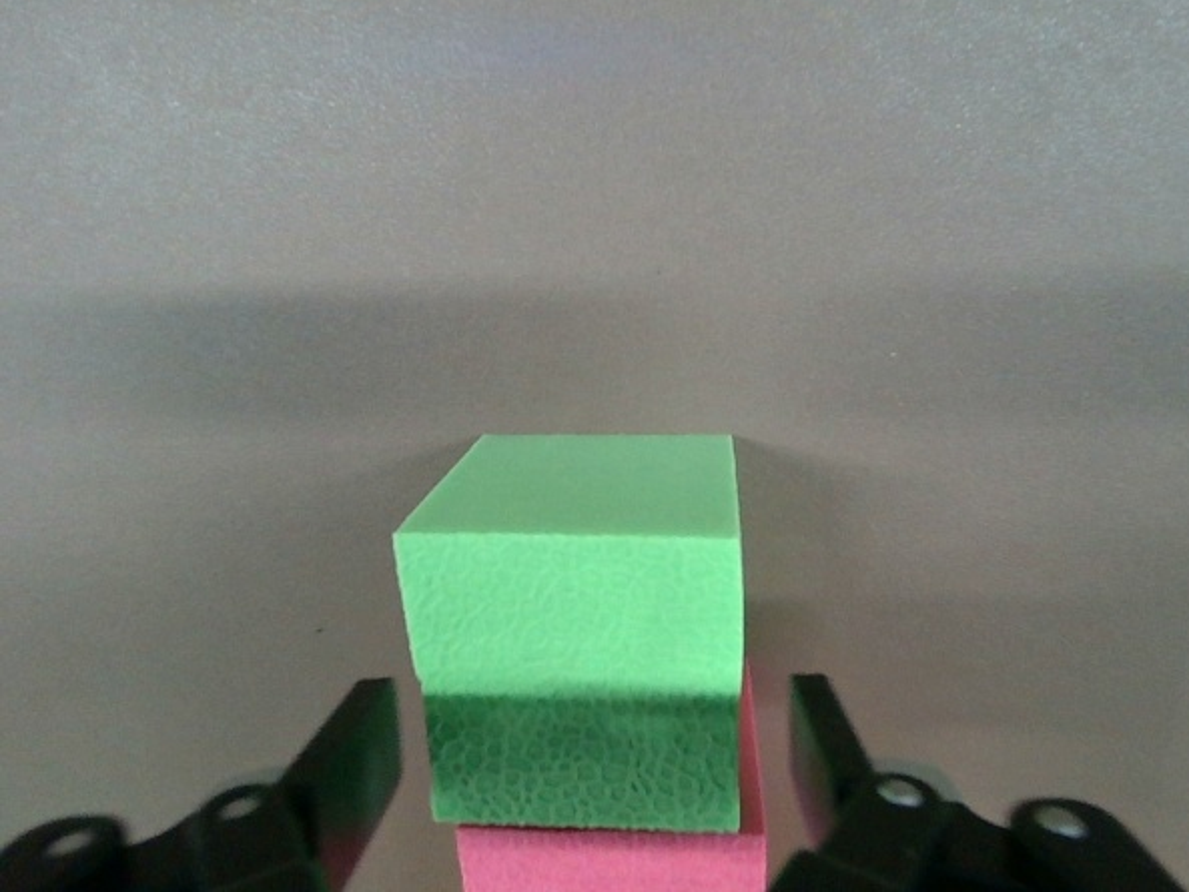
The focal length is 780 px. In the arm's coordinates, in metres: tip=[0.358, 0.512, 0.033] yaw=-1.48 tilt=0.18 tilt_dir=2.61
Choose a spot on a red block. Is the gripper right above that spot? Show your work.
Red block: pixel (612, 858)
Where the gripper would land: (595, 696)
Offset right in the image ≈ 0.007 m
Offset up in the image ≈ -0.015 m
Image right, in the arm's axes = (cos(yaw), sin(yaw)) = (cos(-1.48), sin(-1.48)) = (0.091, -0.996)
Image up, in the arm's axes = (-sin(yaw), cos(yaw)) = (0.996, 0.091)
Move = offset right × image right + offset up × image up = 0.007 × (0.091, -0.996) + (-0.015) × (0.996, 0.091) = (-0.014, -0.008) m
Target = tip + move = (0.358, 0.512) + (-0.014, -0.008) = (0.344, 0.504) m
Distance to move = √((-0.014)² + (-0.008)²) = 0.016 m
Lined up (within 0.02 m)? 0.016 < 0.02, so yes
